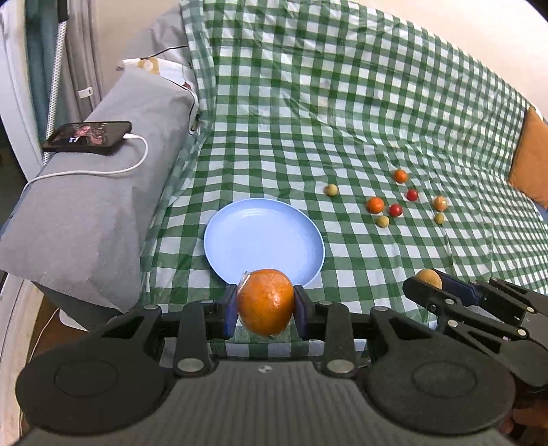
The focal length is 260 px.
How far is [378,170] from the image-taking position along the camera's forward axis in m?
0.629

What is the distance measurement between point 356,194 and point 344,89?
1.155 ft

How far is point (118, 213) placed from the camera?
28.8 centimetres

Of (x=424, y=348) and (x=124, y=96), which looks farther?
(x=124, y=96)

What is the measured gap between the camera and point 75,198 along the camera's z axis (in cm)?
24.8

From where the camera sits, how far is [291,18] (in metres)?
0.524

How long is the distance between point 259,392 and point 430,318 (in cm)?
44.4

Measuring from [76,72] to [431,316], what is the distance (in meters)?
1.164

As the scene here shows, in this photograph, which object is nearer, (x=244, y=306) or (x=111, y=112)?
(x=244, y=306)

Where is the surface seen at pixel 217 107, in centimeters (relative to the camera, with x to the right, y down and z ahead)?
(-13.9, -33.6, 64.3)

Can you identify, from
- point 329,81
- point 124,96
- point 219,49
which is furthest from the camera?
point 329,81

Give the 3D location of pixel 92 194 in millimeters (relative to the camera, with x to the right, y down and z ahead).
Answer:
(-219, -43, 263)

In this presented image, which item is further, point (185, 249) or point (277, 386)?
point (185, 249)

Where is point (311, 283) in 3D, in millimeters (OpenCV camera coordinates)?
(70, 86, 394)

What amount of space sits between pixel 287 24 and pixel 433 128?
1.957 ft

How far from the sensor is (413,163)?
67.9 centimetres

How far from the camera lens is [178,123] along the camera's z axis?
485 mm

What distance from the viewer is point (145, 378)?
0.164 ft

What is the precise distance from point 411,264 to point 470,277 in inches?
6.90

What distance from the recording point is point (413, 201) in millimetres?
573

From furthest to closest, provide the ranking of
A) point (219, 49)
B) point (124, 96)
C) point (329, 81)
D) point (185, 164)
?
point (329, 81) > point (219, 49) > point (185, 164) > point (124, 96)

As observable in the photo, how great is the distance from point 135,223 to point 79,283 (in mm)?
128

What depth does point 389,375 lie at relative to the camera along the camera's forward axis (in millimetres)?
52
